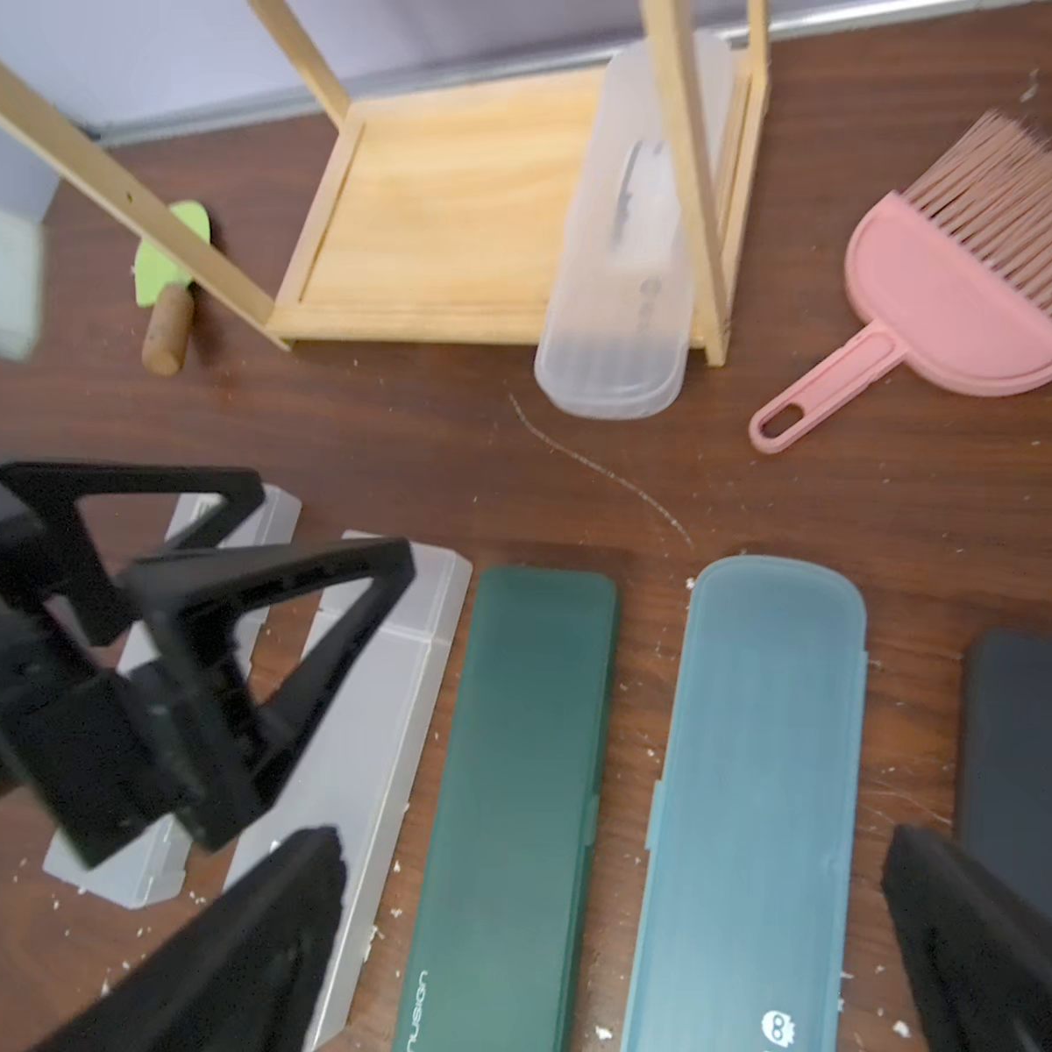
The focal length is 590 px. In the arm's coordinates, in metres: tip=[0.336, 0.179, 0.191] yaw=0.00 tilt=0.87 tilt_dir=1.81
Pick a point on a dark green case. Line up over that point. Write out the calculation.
Dark green case: at (496, 936)
Where the gripper would land: (699, 813)
Error right in the picture ≈ -0.085 m
Error up in the picture ≈ -0.044 m
Picture right, in the arm's axes = (cos(yaw), sin(yaw)) = (cos(0.00), sin(0.00)) = (1.000, 0.000)
Picture up, in the arm's axes = (-sin(yaw), cos(yaw)) = (0.000, 1.000)
Move = error right · picture right + error up · picture up = -0.085 · (1.000, 0.000) + (-0.044) · (0.000, 1.000) = (-0.085, -0.044) m
New position = tip + move = (0.336, 0.179) + (-0.085, -0.044) = (0.251, 0.135) m
Distance to move = √((-0.085)² + (-0.044)²) = 0.096 m
Lined up already (within 0.02 m)? 0.096 ≥ 0.02, so no
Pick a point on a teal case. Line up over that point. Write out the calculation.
Teal case: at (753, 801)
Where the gripper would land: (699, 813)
Error right in the picture ≈ 0.022 m
Error up in the picture ≈ 0.005 m
Picture right, in the arm's axes = (cos(yaw), sin(yaw)) = (cos(0.00), sin(0.00)) = (1.000, 0.000)
Picture up, in the arm's axes = (-sin(yaw), cos(yaw)) = (0.000, 1.000)
Move = error right · picture right + error up · picture up = 0.022 · (1.000, 0.000) + 0.005 · (0.000, 1.000) = (0.022, 0.005) m
New position = tip + move = (0.336, 0.179) + (0.022, 0.005) = (0.358, 0.184) m
Distance to move = √(0.022² + 0.005²) = 0.023 m
Lined up already (within 0.02 m)? 0.023 ≥ 0.02, so no
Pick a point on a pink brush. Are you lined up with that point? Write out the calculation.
Pink brush: at (1005, 265)
Where the gripper would land: (699, 813)
Error right in the picture ≈ 0.164 m
Error up in the picture ≈ 0.234 m
Picture right, in the arm's axes = (cos(yaw), sin(yaw)) = (cos(0.00), sin(0.00)) = (1.000, 0.000)
Picture up, in the arm's axes = (-sin(yaw), cos(yaw)) = (0.000, 1.000)
Move = error right · picture right + error up · picture up = 0.164 · (1.000, 0.000) + 0.234 · (0.000, 1.000) = (0.164, 0.234) m
New position = tip + move = (0.336, 0.179) + (0.164, 0.234) = (0.500, 0.413) m
Distance to move = √(0.164² + 0.234²) = 0.286 m
Lined up (within 0.02 m)? 0.286 ≥ 0.02, so no
